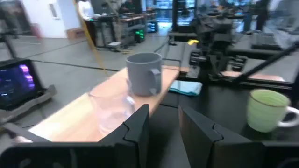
Is the gripper pointing at the grey-blue handled mug at [144, 74] tightly enough, meaning within 0.03 meters?
Answer: no
Depth estimate for the grey-blue handled mug at [144, 74], please. [m]
Answer: Estimated at 0.337 meters.
